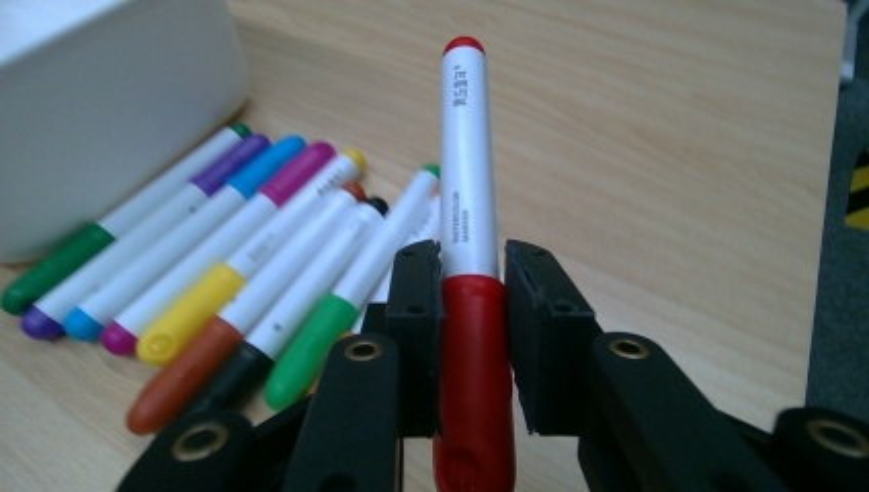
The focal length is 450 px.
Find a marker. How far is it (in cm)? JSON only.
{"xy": [330, 320], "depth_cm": 17.3}
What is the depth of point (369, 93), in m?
0.282
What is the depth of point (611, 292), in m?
0.199
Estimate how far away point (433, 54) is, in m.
0.306
